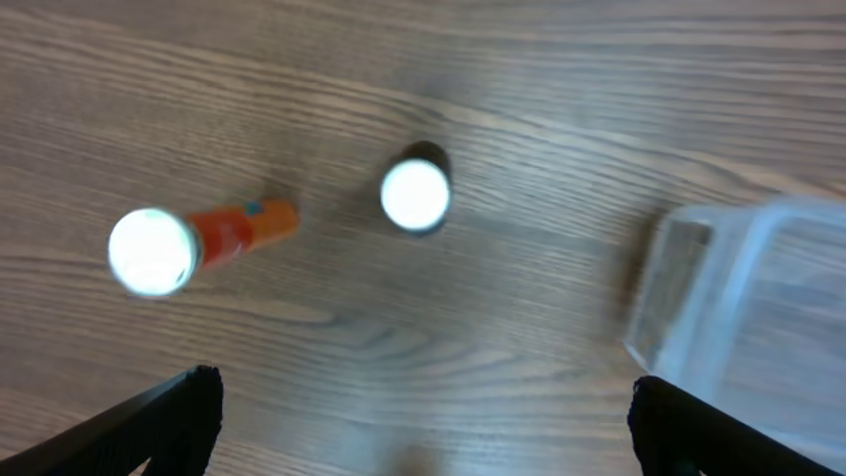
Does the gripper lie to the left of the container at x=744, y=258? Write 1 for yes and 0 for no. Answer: 1
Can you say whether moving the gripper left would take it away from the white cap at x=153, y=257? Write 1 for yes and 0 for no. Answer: 0
